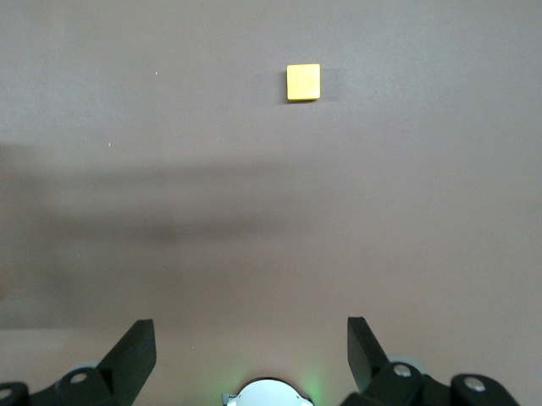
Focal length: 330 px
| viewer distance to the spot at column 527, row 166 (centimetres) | 55 |
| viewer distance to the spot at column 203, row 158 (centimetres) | 59 |
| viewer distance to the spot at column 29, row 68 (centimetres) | 57 |
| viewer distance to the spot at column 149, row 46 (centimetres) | 54 |
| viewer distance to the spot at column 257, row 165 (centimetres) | 58 |
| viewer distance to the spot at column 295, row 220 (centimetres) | 60 |
